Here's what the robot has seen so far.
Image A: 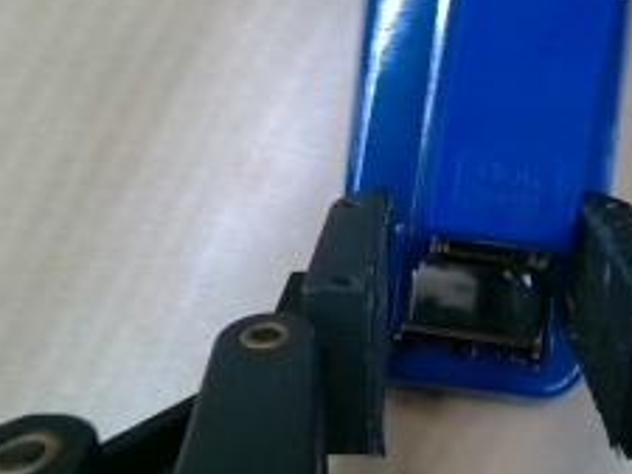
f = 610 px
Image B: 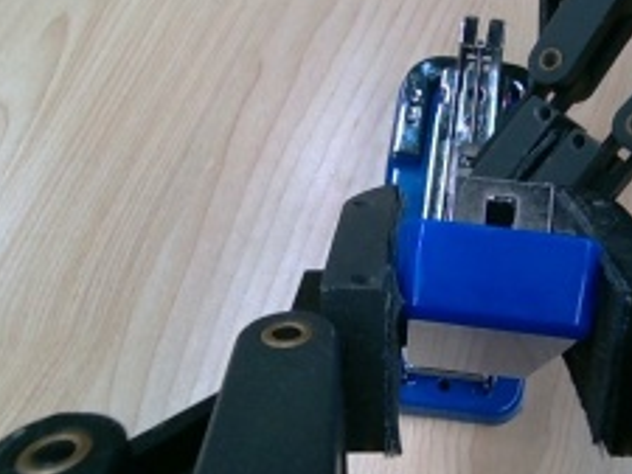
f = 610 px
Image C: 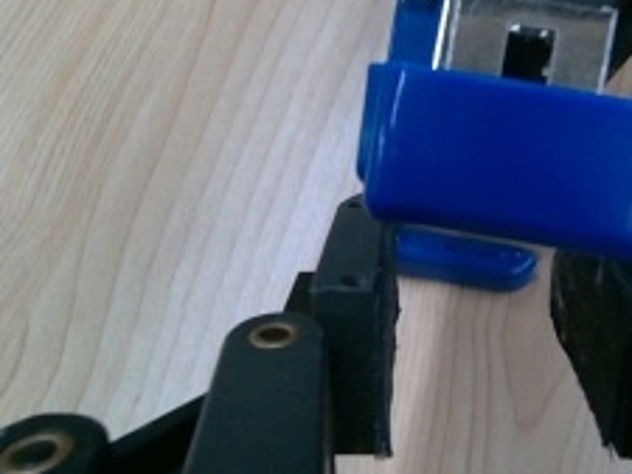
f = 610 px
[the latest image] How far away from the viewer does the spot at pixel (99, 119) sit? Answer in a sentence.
The distance between the lens and the spot at pixel (99, 119) is 7.7in.
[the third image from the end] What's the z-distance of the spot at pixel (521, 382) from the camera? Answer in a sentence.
The spot at pixel (521, 382) lies at roughly 3.7in from the camera.
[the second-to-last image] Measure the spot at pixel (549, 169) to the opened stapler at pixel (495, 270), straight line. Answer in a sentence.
The vector from the spot at pixel (549, 169) to the opened stapler at pixel (495, 270) has a length of 2.1in.
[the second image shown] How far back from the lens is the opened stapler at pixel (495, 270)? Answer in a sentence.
Looking through the camera, the opened stapler at pixel (495, 270) is about 2.9in away.
